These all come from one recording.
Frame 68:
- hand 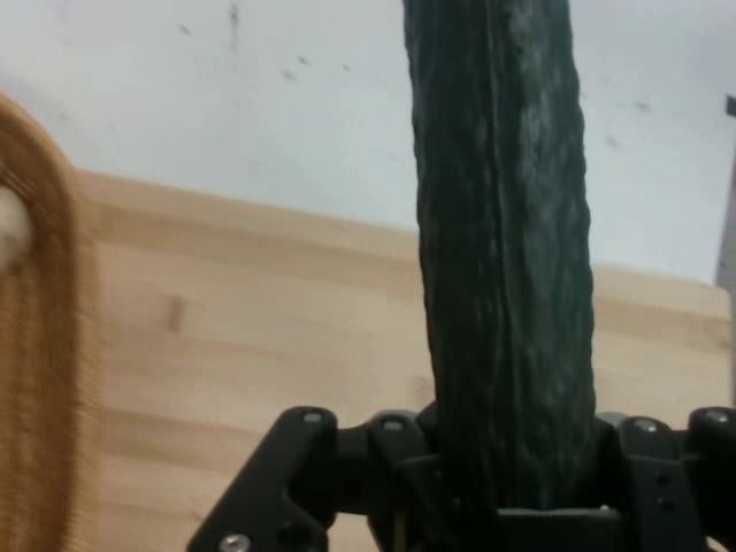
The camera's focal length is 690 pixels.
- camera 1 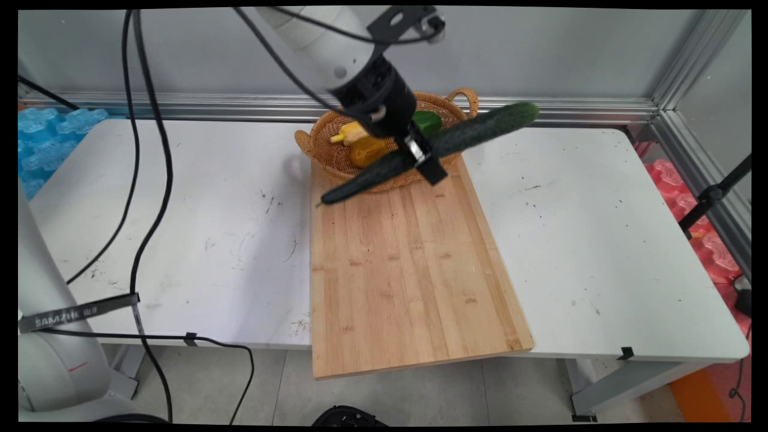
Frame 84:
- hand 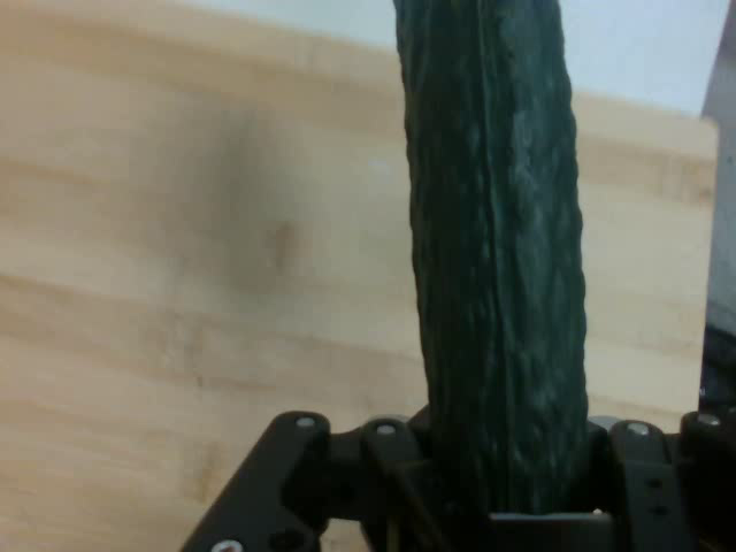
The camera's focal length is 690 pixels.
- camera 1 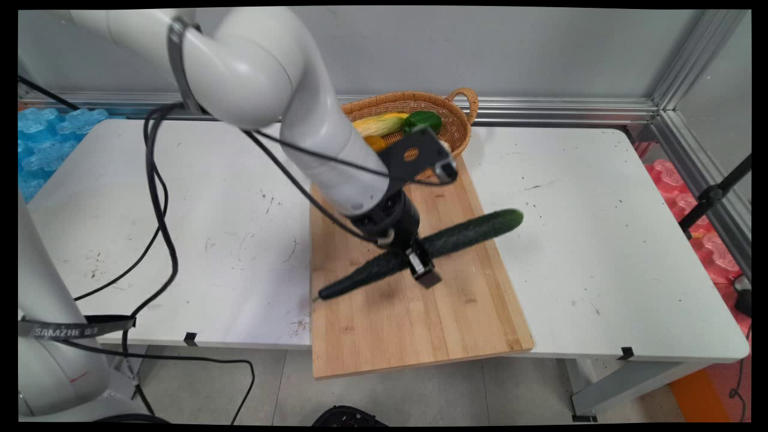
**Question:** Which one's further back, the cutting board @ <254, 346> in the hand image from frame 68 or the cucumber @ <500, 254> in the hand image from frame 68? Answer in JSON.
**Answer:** {"estimate": "cutting board"}

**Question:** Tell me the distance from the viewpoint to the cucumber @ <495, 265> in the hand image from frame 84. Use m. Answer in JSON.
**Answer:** {"estimate_m": 0.118}

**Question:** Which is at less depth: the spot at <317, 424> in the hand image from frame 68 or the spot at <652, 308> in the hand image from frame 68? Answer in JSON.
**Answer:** {"estimate": "spot at <317, 424> in the hand image from frame 68"}

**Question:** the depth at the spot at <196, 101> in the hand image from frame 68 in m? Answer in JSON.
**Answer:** {"estimate_m": 0.454}

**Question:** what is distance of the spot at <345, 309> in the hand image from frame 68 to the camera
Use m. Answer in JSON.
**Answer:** {"estimate_m": 0.416}

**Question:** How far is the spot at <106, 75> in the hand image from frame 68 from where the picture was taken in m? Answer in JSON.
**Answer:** {"estimate_m": 0.452}

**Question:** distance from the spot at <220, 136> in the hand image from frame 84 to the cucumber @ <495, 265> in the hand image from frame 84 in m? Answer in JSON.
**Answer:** {"estimate_m": 0.210}

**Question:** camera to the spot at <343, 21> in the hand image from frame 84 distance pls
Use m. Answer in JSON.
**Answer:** {"estimate_m": 0.317}

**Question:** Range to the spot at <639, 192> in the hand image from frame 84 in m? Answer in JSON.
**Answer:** {"estimate_m": 0.315}

